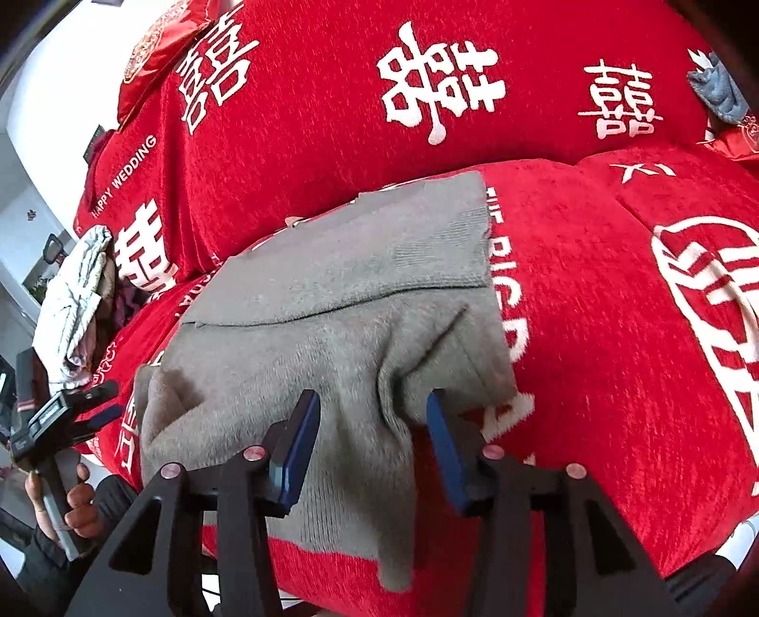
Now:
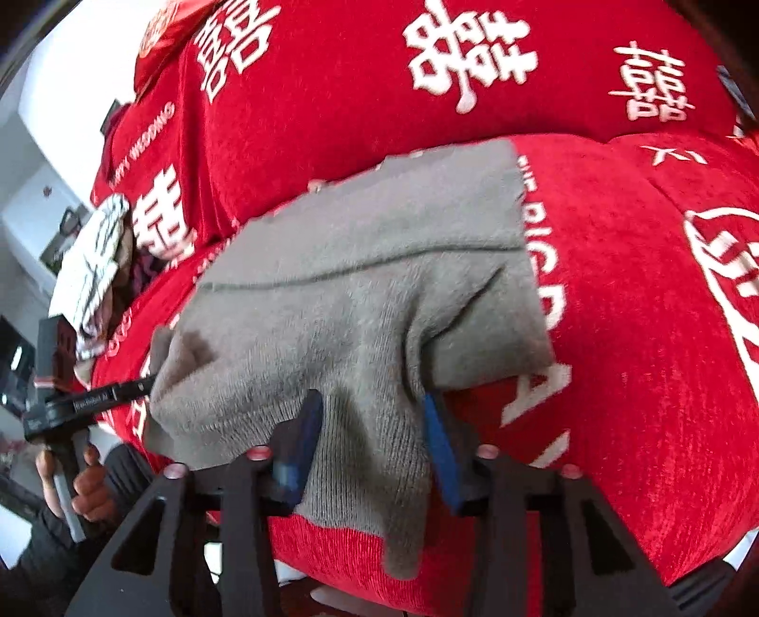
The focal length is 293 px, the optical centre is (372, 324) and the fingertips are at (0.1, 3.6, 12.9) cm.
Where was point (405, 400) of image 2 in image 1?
[384, 435]
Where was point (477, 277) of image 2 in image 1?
[441, 320]
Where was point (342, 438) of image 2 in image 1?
[325, 472]
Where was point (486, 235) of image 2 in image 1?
[453, 274]
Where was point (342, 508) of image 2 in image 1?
[329, 534]
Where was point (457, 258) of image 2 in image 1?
[424, 300]
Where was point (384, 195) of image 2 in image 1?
[358, 233]
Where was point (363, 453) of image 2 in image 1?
[347, 485]
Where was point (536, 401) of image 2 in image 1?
[502, 429]
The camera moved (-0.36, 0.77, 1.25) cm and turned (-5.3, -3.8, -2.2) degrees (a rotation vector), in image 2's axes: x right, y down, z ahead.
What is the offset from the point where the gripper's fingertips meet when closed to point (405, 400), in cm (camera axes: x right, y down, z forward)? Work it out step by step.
Same point in image 1: (384, 435)
Lens distortion: small
With the camera's turn undone = (384, 435) rotated by (5.3, 3.8, 2.2) degrees = (399, 406)
Disparity in x = 399 - 405 = -6 px, too small to triangulate
Estimated depth ~ 13.0 cm
Right of the camera = (x - centre x) * depth / focal length = (405 - 372) * 13.0 / 293 = 1.5 cm
Down from the camera = (y - centre y) * depth / focal length = (400 - 324) * 13.0 / 293 = 3.4 cm
Offset = (right, down, depth) - fingertips = (1.5, 3.4, 13.0) - (0.1, 3.6, 12.9) = (1.4, -0.2, 0.1) cm
Would the fingertips close on that exact spot? yes
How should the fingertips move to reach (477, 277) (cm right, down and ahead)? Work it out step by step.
Same point in image 1: (441, 320)
Lens distortion: too large to triangulate
Estimated depth ~ 15.5 cm
Right of the camera ~ 5.9 cm
Down from the camera ~ -2.6 cm
Offset = (right, down, depth) - fingertips = (5.9, -2.6, 15.5) - (0.1, 3.6, 12.9) = (5.8, -6.2, 2.6) cm
Would the fingertips close on that exact spot? no
